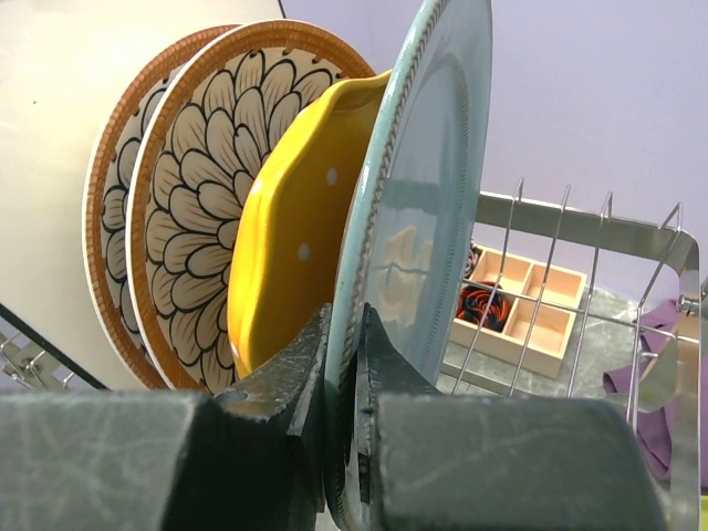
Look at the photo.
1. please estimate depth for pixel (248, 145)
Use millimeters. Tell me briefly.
The distance between the lens and pixel (248, 145) is 213 millimetres.
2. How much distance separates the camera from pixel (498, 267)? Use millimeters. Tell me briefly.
The estimated depth of pixel (498, 267) from the camera is 696 millimetres.
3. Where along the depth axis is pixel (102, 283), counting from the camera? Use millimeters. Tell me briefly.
The estimated depth of pixel (102, 283) from the camera is 161 millimetres.
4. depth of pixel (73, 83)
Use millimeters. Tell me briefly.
Looking through the camera, pixel (73, 83) is about 173 millimetres away.
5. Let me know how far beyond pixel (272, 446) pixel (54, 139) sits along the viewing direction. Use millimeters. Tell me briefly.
Depth-wise, pixel (54, 139) exceeds pixel (272, 446) by 120 millimetres.
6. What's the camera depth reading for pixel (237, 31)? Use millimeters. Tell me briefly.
The range from the camera to pixel (237, 31) is 176 millimetres.
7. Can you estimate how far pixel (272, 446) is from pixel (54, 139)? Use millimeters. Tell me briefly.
The distance of pixel (54, 139) from pixel (272, 446) is about 178 millimetres.
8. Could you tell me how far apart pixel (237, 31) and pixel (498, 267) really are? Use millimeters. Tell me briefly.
Pixel (237, 31) and pixel (498, 267) sit about 593 millimetres from each other.
